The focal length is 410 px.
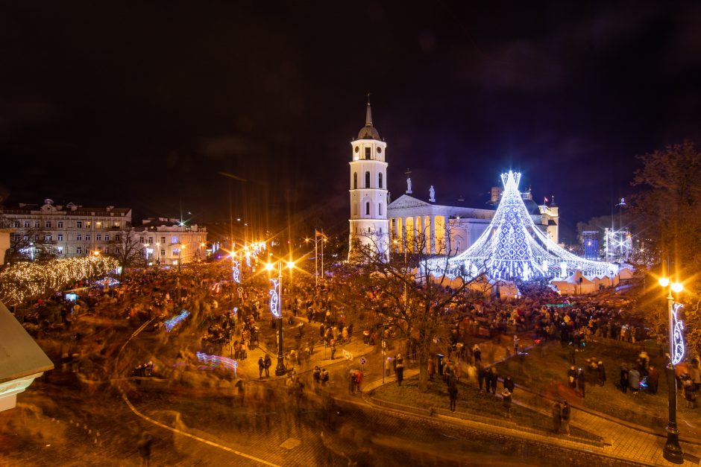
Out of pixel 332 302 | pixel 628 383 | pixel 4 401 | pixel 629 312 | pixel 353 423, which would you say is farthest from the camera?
pixel 332 302

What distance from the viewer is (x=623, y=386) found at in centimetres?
1306

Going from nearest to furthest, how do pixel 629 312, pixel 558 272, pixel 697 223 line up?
pixel 697 223
pixel 629 312
pixel 558 272

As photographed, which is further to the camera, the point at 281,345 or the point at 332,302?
the point at 332,302

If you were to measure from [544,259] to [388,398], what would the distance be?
27.9m

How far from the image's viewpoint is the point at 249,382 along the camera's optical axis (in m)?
14.3

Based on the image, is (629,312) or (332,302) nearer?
(629,312)

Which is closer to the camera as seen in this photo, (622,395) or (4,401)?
(4,401)

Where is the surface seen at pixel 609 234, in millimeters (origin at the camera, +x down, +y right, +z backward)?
(115, 39967, -63031)

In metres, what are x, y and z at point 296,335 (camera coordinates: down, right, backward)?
(5.19, -2.75, -20.77)

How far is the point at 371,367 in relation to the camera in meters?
16.1

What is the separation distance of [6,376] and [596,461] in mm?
10687

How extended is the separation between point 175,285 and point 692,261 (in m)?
33.3

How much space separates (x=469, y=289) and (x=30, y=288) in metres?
30.0

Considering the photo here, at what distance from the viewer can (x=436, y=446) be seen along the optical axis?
9570 mm

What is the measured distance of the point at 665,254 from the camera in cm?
1544

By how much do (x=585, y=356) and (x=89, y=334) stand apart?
75.3ft

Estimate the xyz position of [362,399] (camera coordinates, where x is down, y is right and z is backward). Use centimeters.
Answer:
(518, 36, -1273)

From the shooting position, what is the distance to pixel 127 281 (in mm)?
38469

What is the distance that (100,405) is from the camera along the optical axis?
39.8 feet

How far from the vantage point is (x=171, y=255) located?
7500cm

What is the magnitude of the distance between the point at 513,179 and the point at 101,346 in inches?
1171

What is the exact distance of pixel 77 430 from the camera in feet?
34.2
